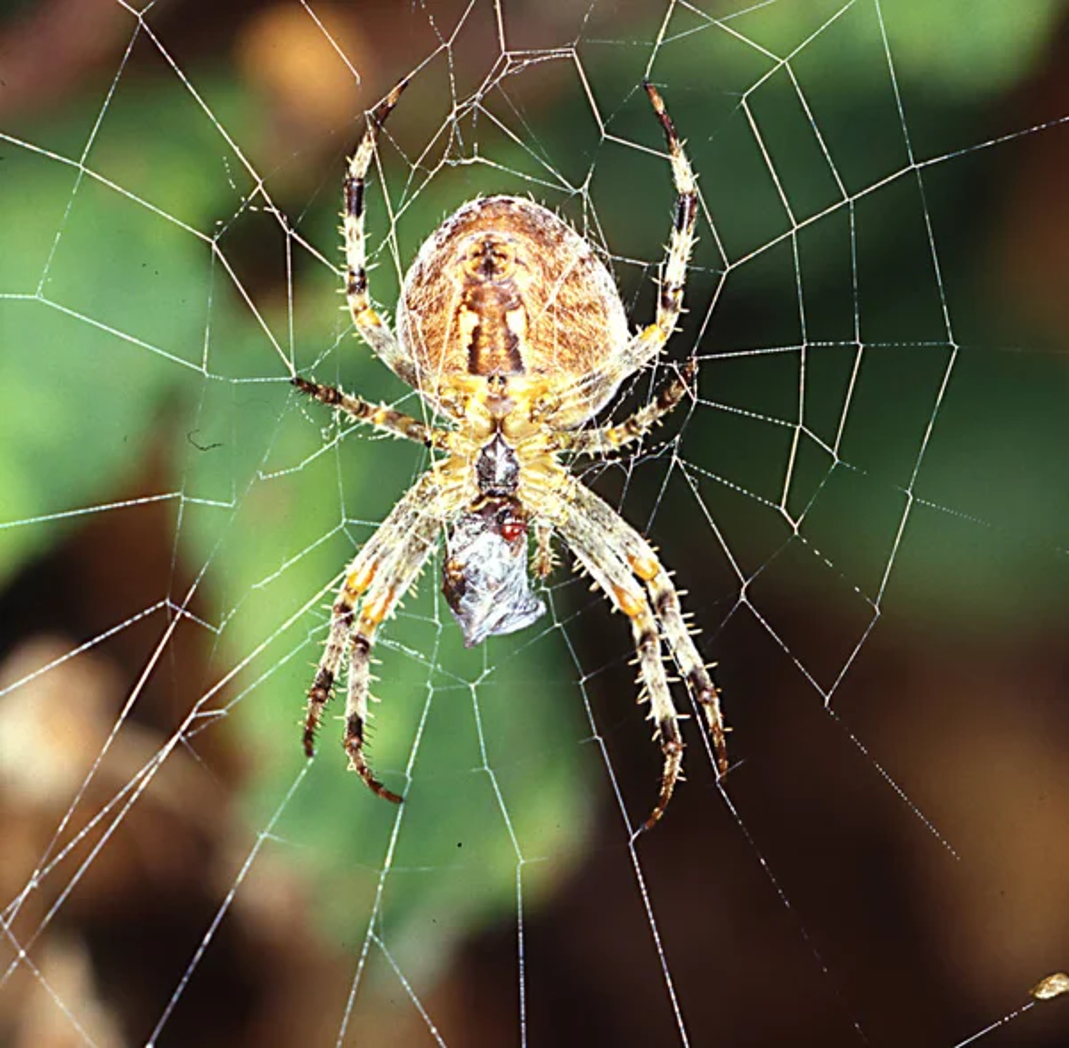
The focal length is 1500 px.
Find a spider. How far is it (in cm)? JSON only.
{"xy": [506, 441], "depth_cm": 7.8}
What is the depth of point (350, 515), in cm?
8.0
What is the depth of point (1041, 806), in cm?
8.6
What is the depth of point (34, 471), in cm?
7.2
